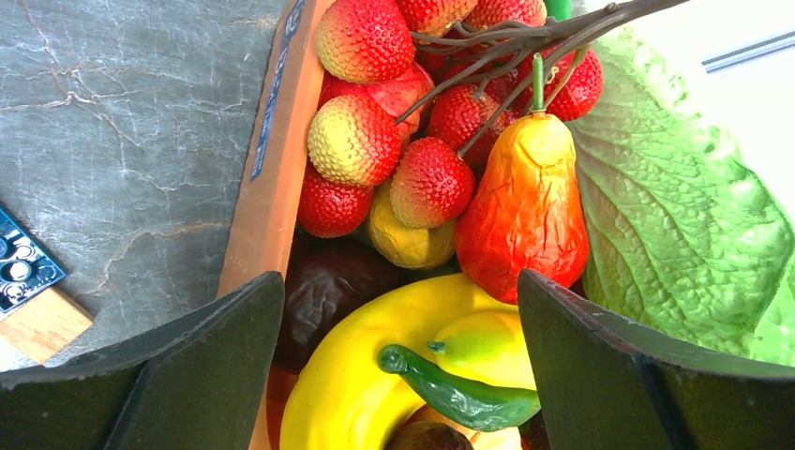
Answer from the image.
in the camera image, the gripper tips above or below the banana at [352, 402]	above
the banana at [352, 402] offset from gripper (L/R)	left by 17 mm
